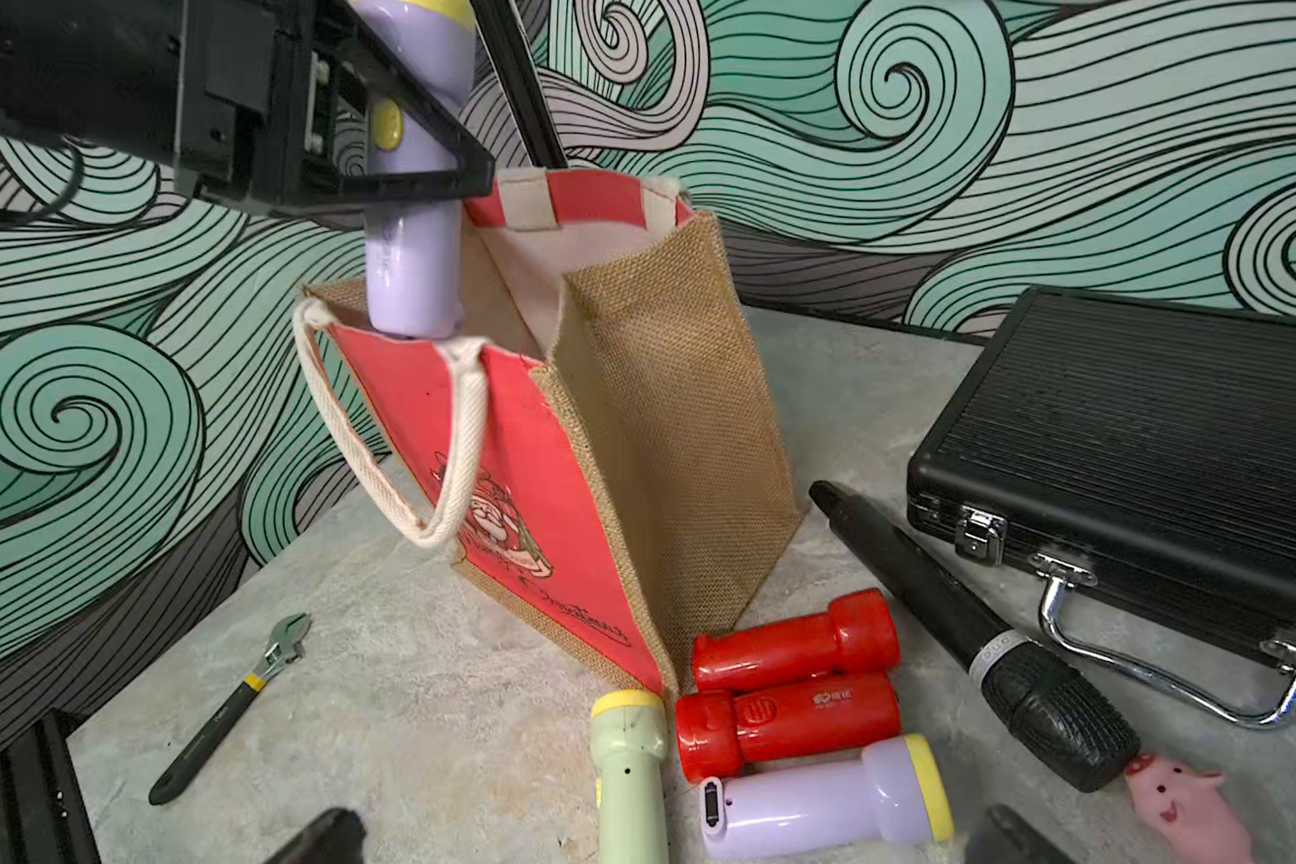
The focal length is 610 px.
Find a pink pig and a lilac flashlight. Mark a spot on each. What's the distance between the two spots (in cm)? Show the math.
Pink pig: at (1185, 804), depth: about 26.8 cm
Lilac flashlight: at (416, 268), depth: about 26.4 cm
Difference in the image plane: about 40.2 cm
Depth difference = 26.8 - 26.4 = 0.4 cm
Straight-line distance = sqrt(difference in the image plane^2 + depth difference^2) = sqrt(40.2^2 + 0.4^2) = 40.2 cm
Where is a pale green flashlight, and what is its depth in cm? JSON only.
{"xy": [630, 822], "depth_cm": 33.1}
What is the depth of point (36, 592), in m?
0.53
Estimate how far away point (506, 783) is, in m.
0.39
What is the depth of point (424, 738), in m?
0.43
